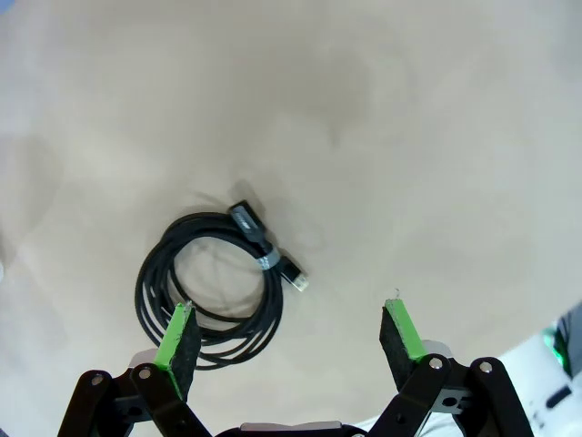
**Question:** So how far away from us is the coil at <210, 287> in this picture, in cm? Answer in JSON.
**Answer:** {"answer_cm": 28.6}

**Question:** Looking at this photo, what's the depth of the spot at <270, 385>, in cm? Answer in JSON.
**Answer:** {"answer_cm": 33.1}

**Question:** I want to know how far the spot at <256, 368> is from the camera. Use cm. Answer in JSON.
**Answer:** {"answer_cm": 32.1}

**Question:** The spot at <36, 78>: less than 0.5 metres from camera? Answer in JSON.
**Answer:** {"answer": true}

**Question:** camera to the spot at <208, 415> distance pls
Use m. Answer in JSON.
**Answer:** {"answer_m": 0.344}

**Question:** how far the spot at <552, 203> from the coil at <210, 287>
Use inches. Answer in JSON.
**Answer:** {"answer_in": 14.9}

